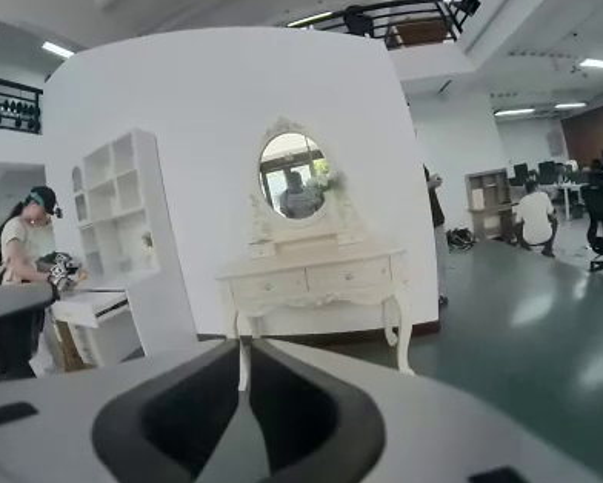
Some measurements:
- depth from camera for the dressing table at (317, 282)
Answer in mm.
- Roughly 1166 millimetres
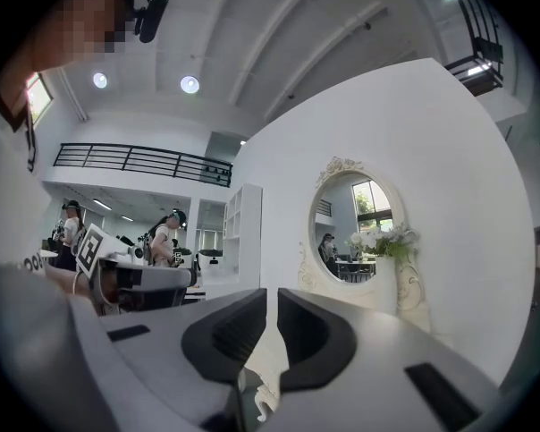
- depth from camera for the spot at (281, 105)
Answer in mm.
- Roughly 4407 millimetres
